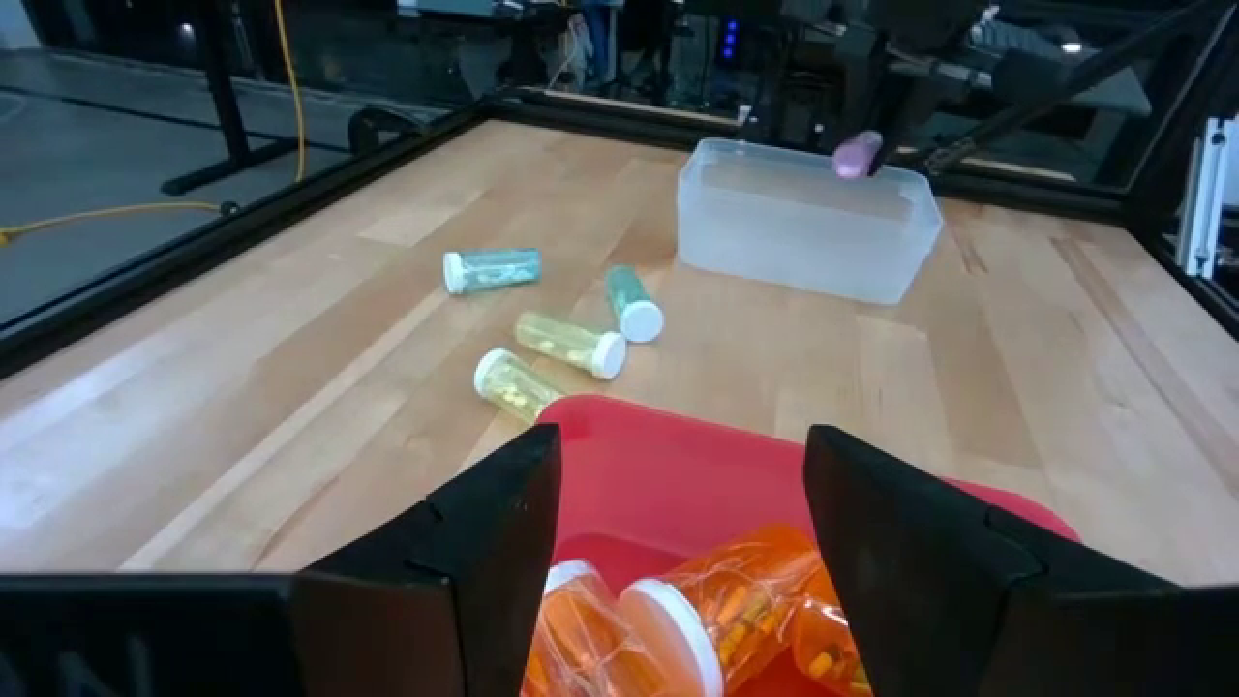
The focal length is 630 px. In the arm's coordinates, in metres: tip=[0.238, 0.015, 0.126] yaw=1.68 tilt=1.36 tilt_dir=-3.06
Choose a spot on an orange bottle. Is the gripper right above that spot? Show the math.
Orange bottle: pixel (707, 612)
Where the gripper would land: below the picture
Error right in the picture ~ 0.026 m
Error up in the picture ~ 0.037 m
Picture right, in the arm's axes = (cos(yaw), sin(yaw)) = (cos(1.68), sin(1.68)) = (-0.109, 0.994)
Picture up, in the arm's axes = (-sin(yaw), cos(yaw)) = (-0.994, -0.109)
Move = error right * picture right + error up * picture up = 0.026 * (-0.109, 0.994) + 0.037 * (-0.994, -0.109) = (-0.040, 0.022) m
Goal = tip + move = (0.238, 0.015) + (-0.040, 0.022) = (0.198, 0.037) m
Length of the move = sqrt((-0.040)**2 + 0.022**2) = 0.046 m
Lined up (within 0.02 m)? 0.046 >= 0.02, so no
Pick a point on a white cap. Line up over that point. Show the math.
White cap: pixel (655, 608)
Where the gripper would land: below the picture
Error right in the picture ~ 0.009 m
Error up in the picture ~ 0.035 m
Picture right, in the arm's axes = (cos(yaw), sin(yaw)) = (cos(1.68), sin(1.68)) = (-0.109, 0.994)
Picture up, in the arm's axes = (-sin(yaw), cos(yaw)) = (-0.994, -0.109)
Move = error right * picture right + error up * picture up = 0.009 * (-0.109, 0.994) + 0.035 * (-0.994, -0.109) = (-0.036, 0.005) m
Goal = tip + move = (0.238, 0.015) + (-0.036, 0.005) = (0.202, 0.020) m
Length of the move = sqrt((-0.036)**2 + 0.005**2) = 0.036 m
Lined up already (within 0.02 m)? 0.036 >= 0.02, so no
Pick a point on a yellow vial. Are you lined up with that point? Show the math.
Yellow vial: pixel (591, 349)
Where the gripper would land: below the picture
Error right in the picture ~ -0.017 m
Error up in the picture ~ 0.211 m
Picture right, in the arm's axes = (cos(yaw), sin(yaw)) = (cos(1.68), sin(1.68)) = (-0.109, 0.994)
Picture up, in the arm's axes = (-sin(yaw), cos(yaw)) = (-0.994, -0.109)
Move = error right * picture right + error up * picture up = -0.017 * (-0.109, 0.994) + 0.211 * (-0.994, -0.109) = (-0.208, -0.040) m
Goal = tip + move = (0.238, 0.015) + (-0.208, -0.040) = (0.030, -0.025) m
Length of the move = sqrt((-0.208)**2 + (-0.040)**2) = 0.212 m
Lined up (within 0.02 m)? 0.212 >= 0.02, so no
